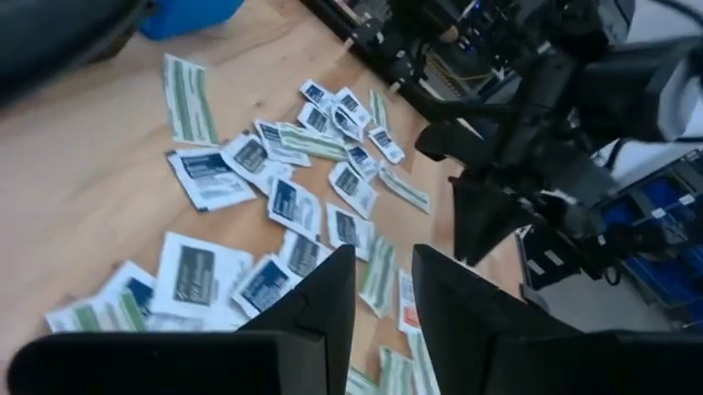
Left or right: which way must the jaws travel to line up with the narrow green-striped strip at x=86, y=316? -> left
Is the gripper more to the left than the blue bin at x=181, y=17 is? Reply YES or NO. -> NO
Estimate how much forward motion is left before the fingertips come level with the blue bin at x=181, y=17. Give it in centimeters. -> roughly 23.6 cm
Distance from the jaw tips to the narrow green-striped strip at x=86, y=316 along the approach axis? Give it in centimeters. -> roughly 3.8 cm
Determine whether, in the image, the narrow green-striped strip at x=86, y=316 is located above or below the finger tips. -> below
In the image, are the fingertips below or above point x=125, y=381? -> above
